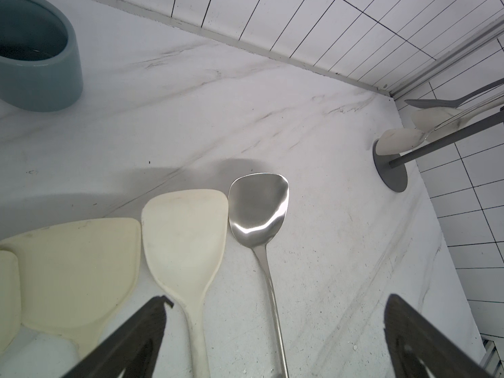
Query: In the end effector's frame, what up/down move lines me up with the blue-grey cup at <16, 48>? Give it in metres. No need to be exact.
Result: up 0.09
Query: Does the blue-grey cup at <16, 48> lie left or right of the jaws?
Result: left
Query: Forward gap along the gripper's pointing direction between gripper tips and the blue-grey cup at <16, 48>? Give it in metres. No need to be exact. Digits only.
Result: 0.19
